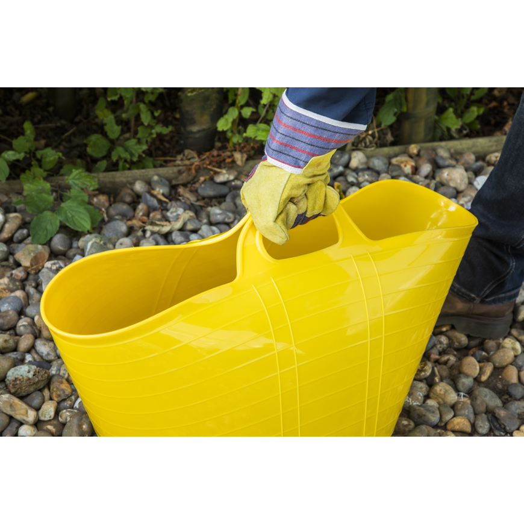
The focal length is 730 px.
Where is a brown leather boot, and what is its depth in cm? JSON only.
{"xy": [476, 317], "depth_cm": 113.3}
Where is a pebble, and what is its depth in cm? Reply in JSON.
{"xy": [26, 379], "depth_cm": 101.0}
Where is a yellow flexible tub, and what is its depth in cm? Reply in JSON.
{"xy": [264, 321], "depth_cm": 80.6}
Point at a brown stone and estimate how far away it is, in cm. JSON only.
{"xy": [33, 257], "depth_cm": 119.7}
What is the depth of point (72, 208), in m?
1.217
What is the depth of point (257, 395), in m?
0.827
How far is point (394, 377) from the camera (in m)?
0.901
